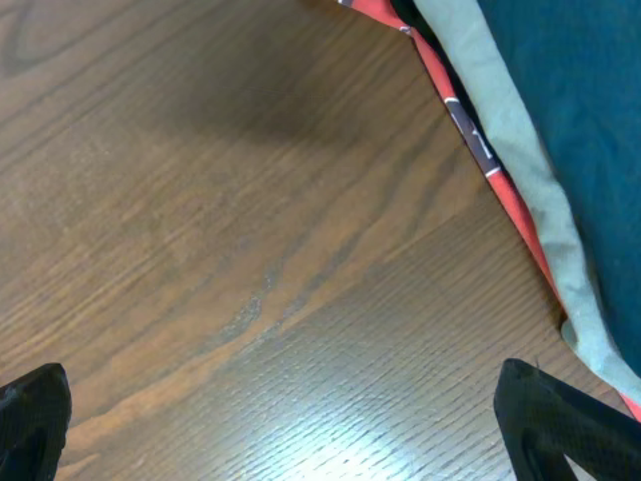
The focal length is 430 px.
Query: Give me the fingertip distance to the navy garment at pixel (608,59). (Unit: millimeters) Roughly is fine. Tell me briefly.
Result: Something like 208mm.
